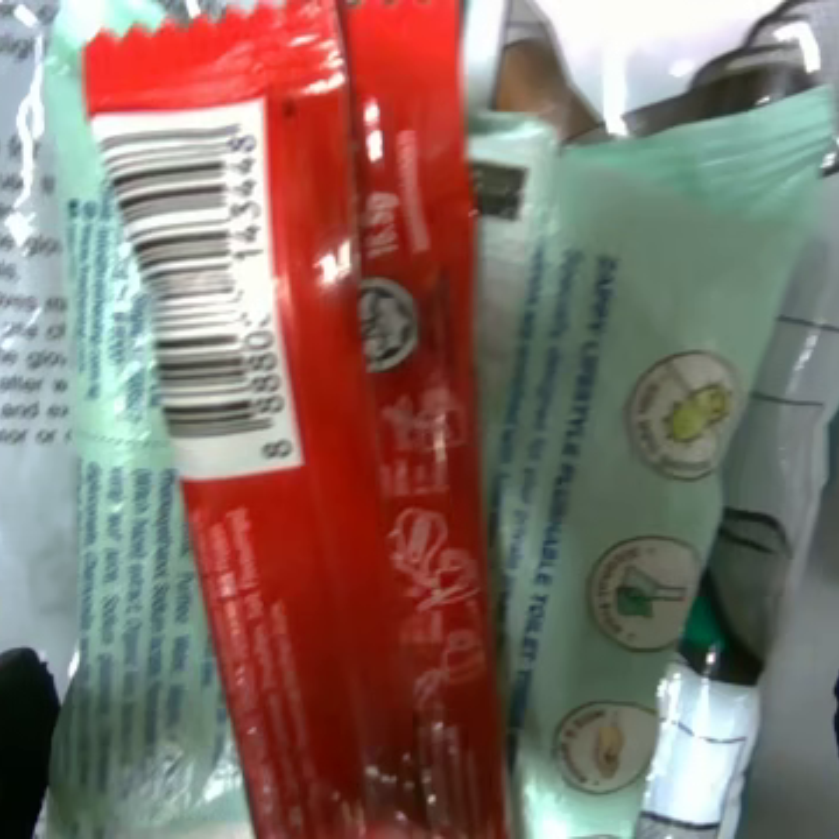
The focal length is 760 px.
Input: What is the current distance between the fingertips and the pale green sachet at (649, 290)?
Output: roughly 5.5 cm
